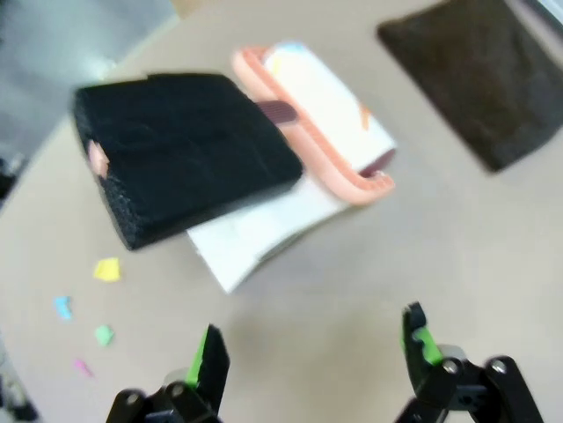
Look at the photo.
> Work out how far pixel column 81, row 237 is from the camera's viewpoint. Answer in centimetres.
26.9 cm
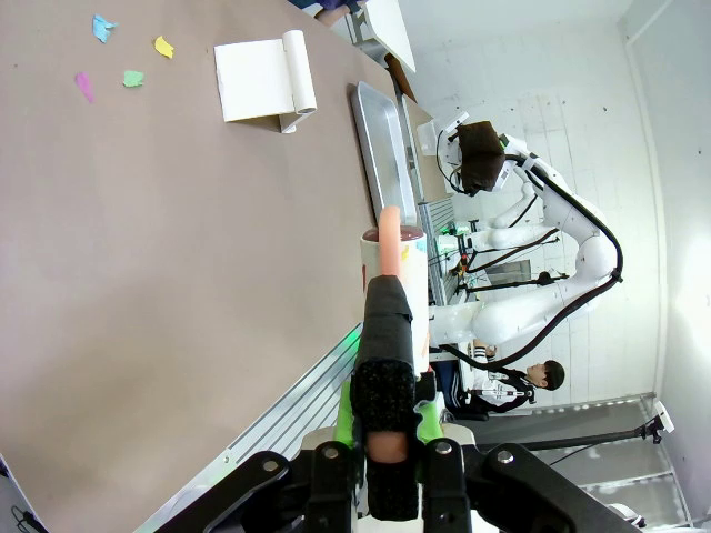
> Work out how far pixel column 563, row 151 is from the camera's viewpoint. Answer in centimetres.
342.2 cm
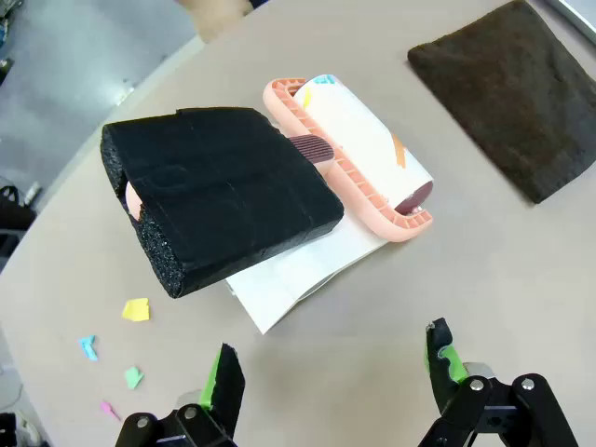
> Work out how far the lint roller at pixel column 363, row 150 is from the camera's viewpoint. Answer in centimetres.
19.4 cm
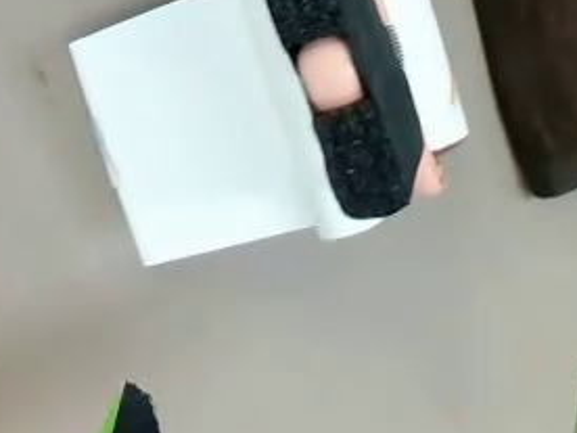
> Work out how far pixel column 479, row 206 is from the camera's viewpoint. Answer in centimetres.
41.2 cm
